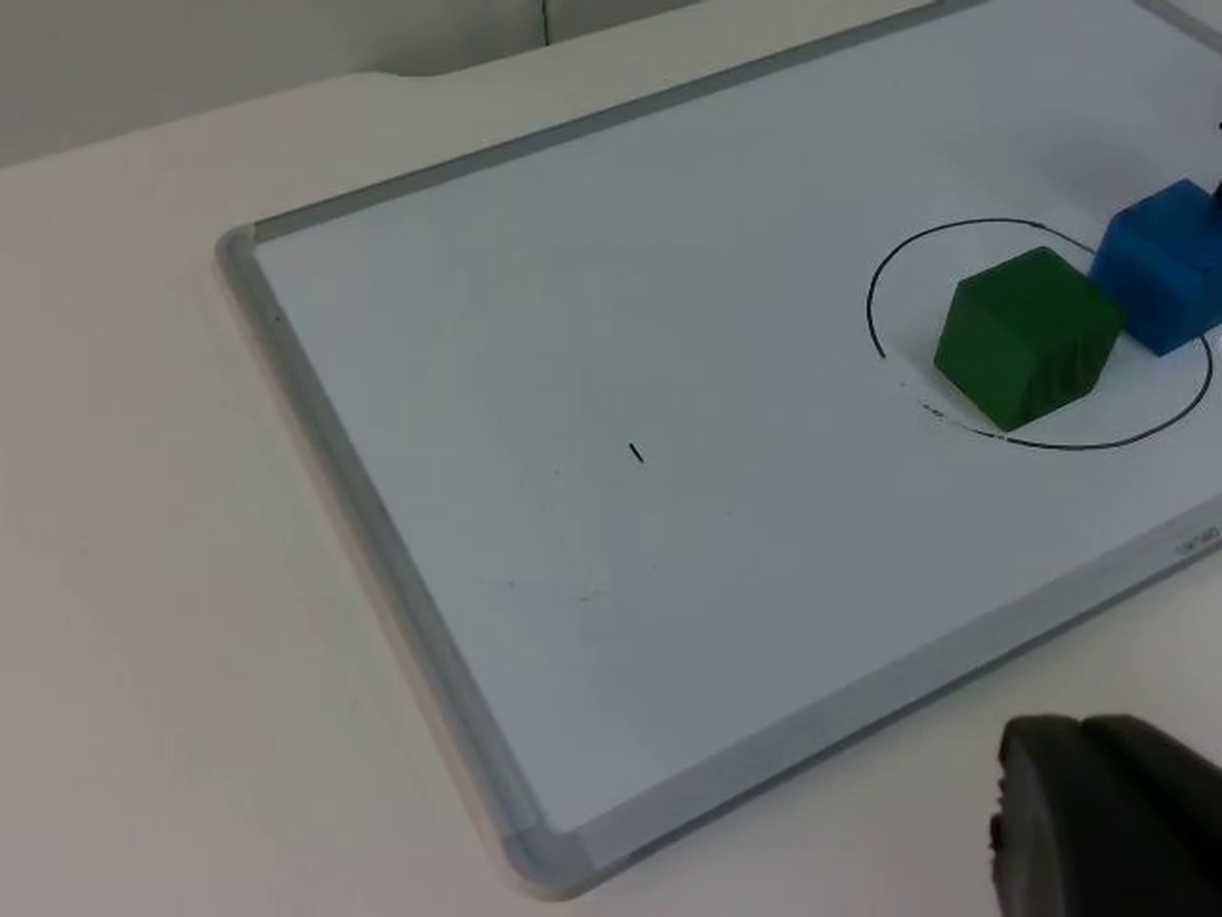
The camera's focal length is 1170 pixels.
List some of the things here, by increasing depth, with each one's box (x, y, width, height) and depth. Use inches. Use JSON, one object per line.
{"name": "green cube", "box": [936, 248, 189, 184], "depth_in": 18.7}
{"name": "blue cube", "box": [1090, 180, 132, 175], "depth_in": 19.7}
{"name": "whiteboard", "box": [221, 0, 1001, 894], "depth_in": 20.1}

